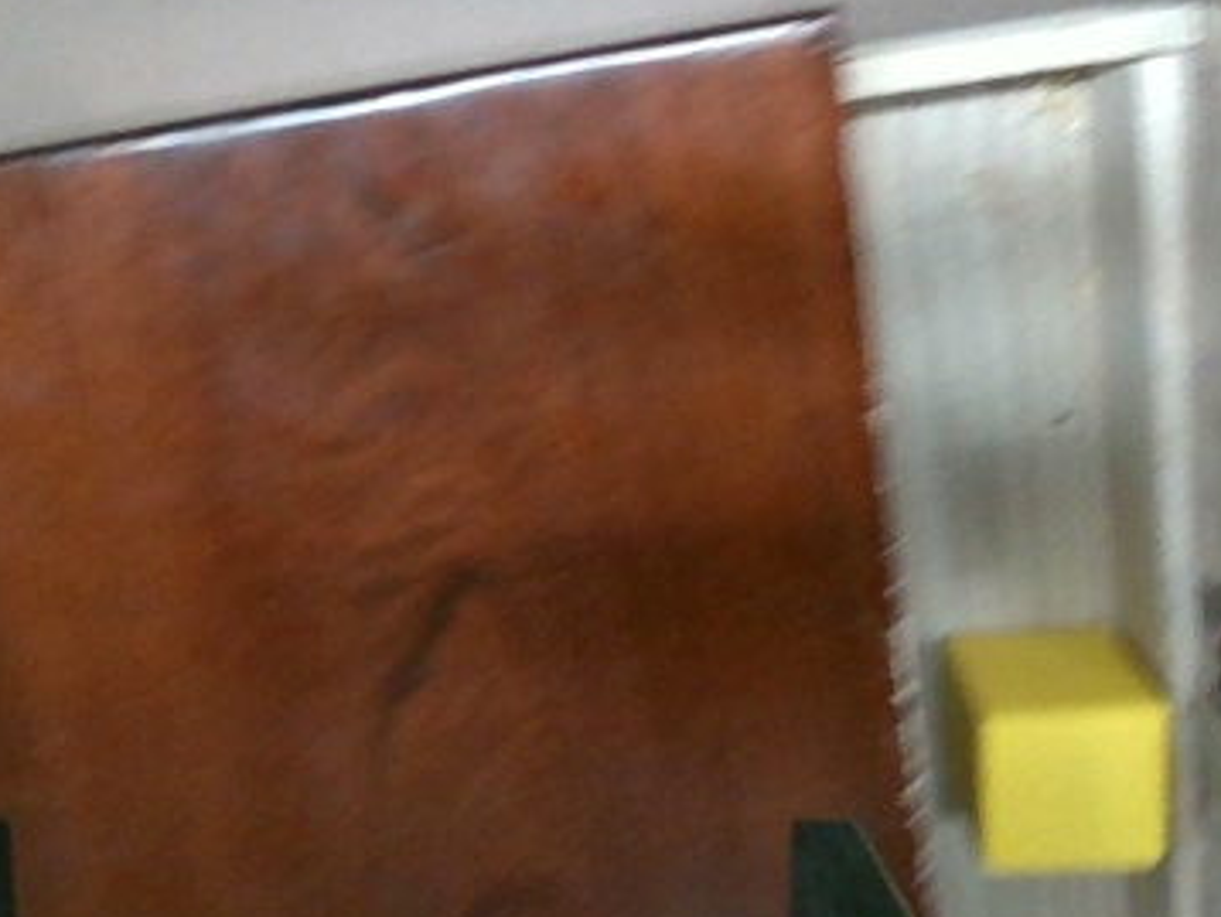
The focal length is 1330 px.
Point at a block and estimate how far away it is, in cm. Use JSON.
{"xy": [1058, 748], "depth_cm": 35.0}
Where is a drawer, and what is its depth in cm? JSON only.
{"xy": [1052, 301], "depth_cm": 37.3}
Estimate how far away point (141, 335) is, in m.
0.31
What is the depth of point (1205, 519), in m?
0.33
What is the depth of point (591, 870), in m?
0.33
